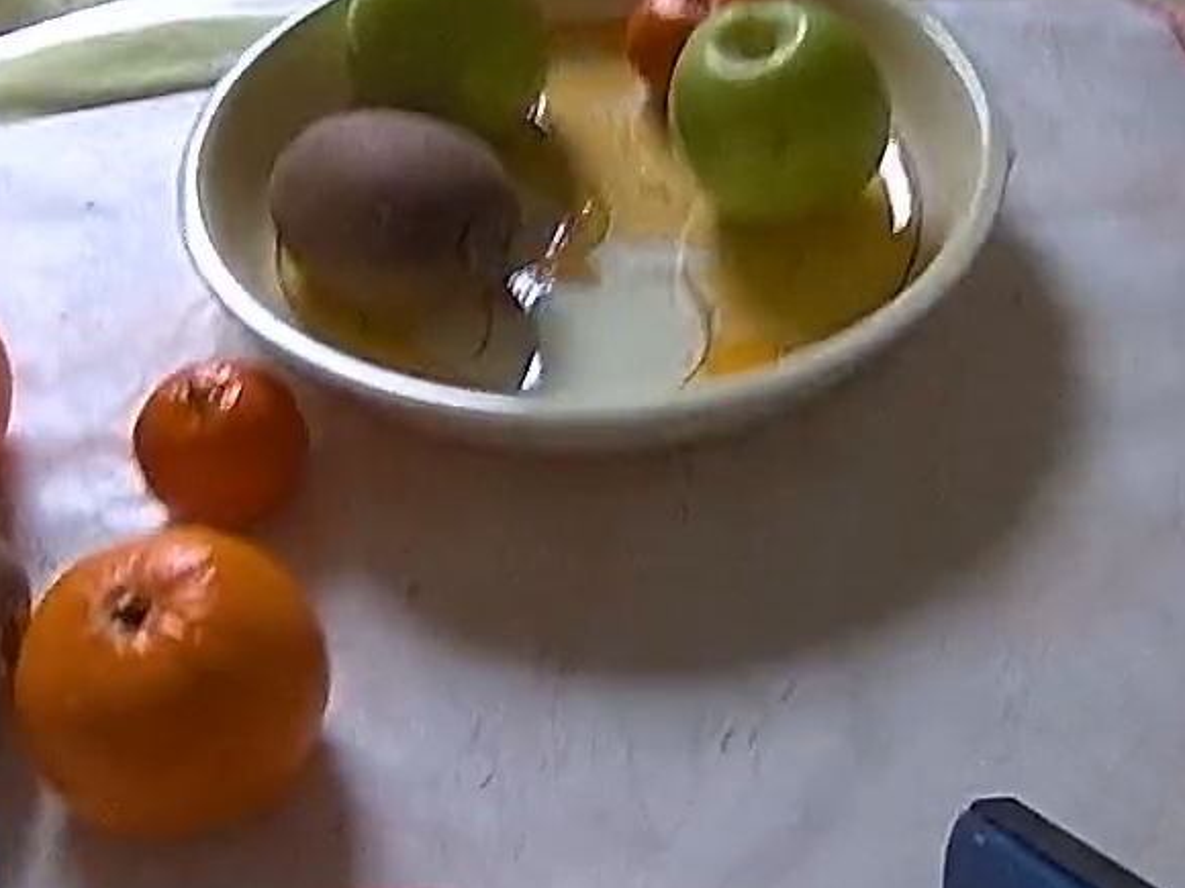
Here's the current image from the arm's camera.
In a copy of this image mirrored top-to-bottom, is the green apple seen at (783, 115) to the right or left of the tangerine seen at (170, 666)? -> right
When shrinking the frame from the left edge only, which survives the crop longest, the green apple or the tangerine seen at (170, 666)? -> the green apple
